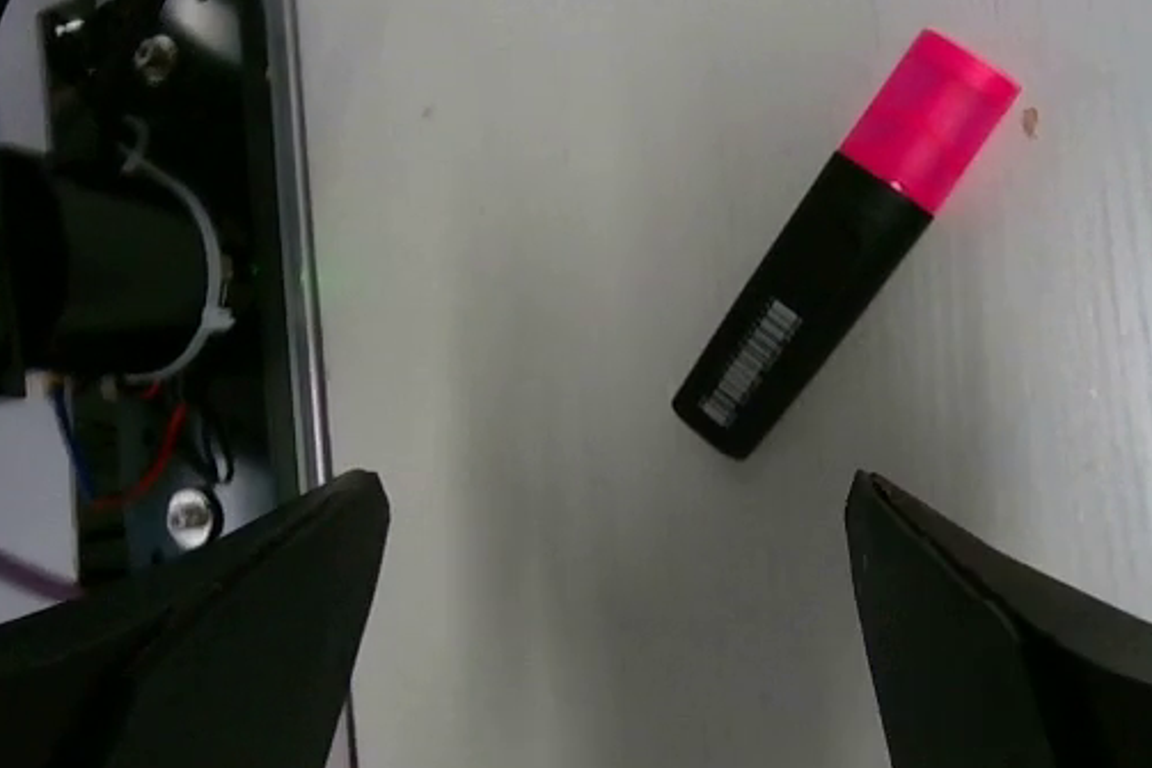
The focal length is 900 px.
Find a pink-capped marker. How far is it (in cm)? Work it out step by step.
Position in the image: (935, 111)
Edges: (705, 439), (973, 56)
Size in the image = √((973 - 705)² + (439 - 56)²) = 467 px
Real size ≈ 10.6 cm
Depth = focal length × real size / size in the image = 900 × 10.6 / 467 = 20.4 cm
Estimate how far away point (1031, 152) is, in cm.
20.1
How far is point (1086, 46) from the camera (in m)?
0.20
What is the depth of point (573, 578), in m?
0.25
